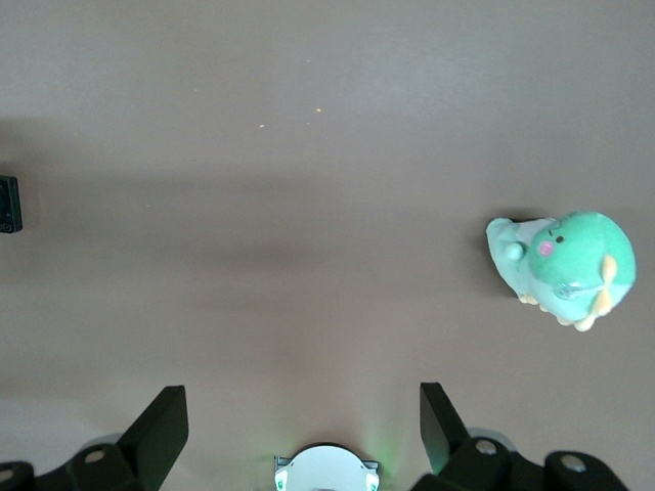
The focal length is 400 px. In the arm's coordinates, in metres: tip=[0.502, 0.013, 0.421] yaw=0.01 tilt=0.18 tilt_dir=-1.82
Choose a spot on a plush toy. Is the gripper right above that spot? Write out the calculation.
Plush toy: pixel (569, 266)
Where the gripper would land: (333, 203)
Offset right in the picture ≈ 0.259 m
Offset up in the picture ≈ -0.041 m
Picture right, in the arm's axes = (cos(yaw), sin(yaw)) = (cos(0.01), sin(0.01)) = (1.000, 0.010)
Picture up, in the arm's axes = (-sin(yaw), cos(yaw)) = (-0.010, 1.000)
Move = offset right * picture right + offset up * picture up = 0.259 * (1.000, 0.010) + (-0.041) * (-0.010, 1.000) = (0.259, -0.038) m
New position = tip + move = (0.502, 0.013) + (0.259, -0.038) = (0.761, -0.025) m
Distance to move = sqrt(0.259^2 + (-0.038)^2) = 0.262 m
Lined up (within 0.02 m)? 0.262 >= 0.02, so no
